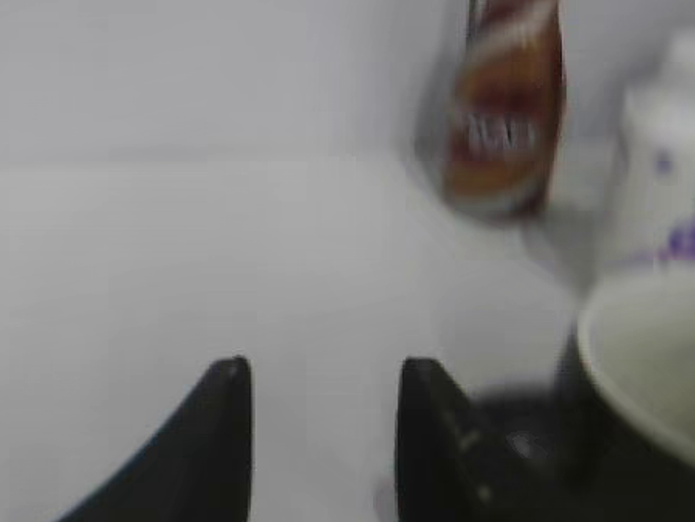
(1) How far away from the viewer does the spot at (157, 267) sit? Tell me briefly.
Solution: The depth is 0.372 metres.
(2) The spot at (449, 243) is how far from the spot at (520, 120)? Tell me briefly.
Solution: That's roughly 0.071 metres.
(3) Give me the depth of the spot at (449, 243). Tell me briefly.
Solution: That's 0.393 metres.
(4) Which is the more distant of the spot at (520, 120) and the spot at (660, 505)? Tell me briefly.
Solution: the spot at (520, 120)
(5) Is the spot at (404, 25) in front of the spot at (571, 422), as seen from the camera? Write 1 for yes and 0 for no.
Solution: 0
